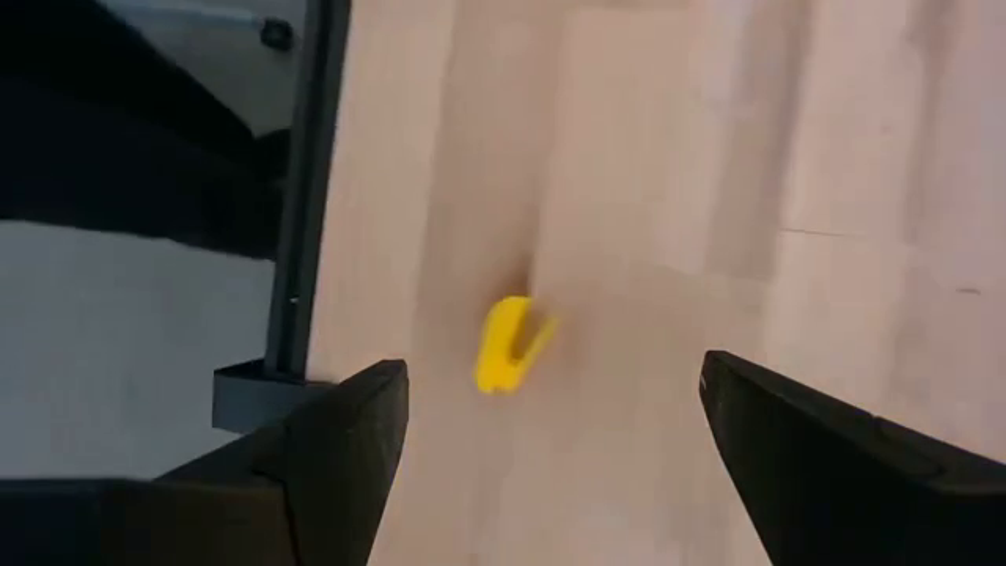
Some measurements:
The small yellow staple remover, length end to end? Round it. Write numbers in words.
Four centimetres.
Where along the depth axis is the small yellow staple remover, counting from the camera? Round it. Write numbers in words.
Nineteen centimetres.
